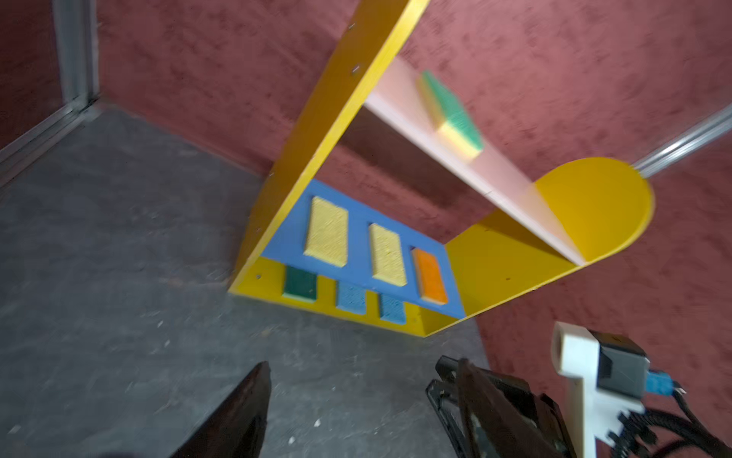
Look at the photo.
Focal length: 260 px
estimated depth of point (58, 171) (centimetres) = 41
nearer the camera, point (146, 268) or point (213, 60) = point (146, 268)
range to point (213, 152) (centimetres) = 61
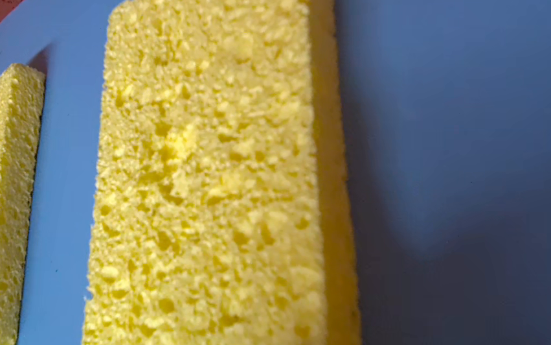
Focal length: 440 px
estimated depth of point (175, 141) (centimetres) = 11
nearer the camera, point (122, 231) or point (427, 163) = point (427, 163)
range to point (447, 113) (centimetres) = 9
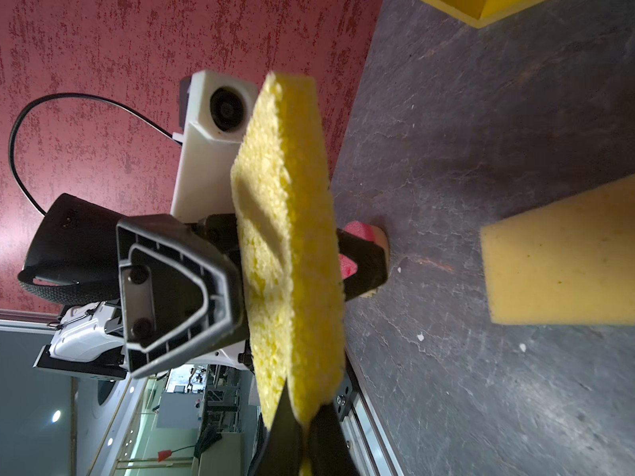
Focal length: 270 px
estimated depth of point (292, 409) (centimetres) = 7
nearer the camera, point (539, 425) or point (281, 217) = point (281, 217)
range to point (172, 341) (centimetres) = 10
